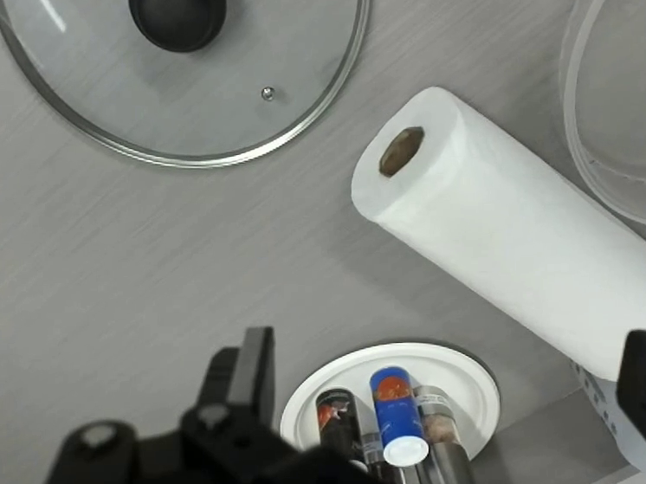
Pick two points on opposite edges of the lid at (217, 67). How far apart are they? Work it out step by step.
Actual size ~ 22.9 cm
Edges: (20, 67), (352, 67)
Apparent size = 352 - 20 = 332 px
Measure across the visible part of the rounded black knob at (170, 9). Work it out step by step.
Actual size ~ 5.6 cm
Edges: (130, 9), (225, 9)
Apparent size = 225 - 130 = 95 px
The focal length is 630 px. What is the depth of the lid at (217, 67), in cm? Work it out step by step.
Distance from the camera = focal length * actual size / apparent size = 630 * 22.9 / 332 = 43.5 cm
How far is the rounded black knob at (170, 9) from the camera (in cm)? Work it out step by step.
Distance from the camera = focal length * actual size / apparent size = 630 * 5.6 / 95 = 37.1 cm
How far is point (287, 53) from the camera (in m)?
0.450
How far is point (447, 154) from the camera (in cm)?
40.0
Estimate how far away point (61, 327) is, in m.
0.576
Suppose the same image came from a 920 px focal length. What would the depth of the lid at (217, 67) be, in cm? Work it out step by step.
Distance from the camera = focal length * actual size / apparent size = 920 * 22.9 / 332 = 63.5 cm
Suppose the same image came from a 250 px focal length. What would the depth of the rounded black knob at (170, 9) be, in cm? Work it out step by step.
Distance from the camera = focal length * actual size / apparent size = 250 * 5.6 / 95 = 14.7 cm
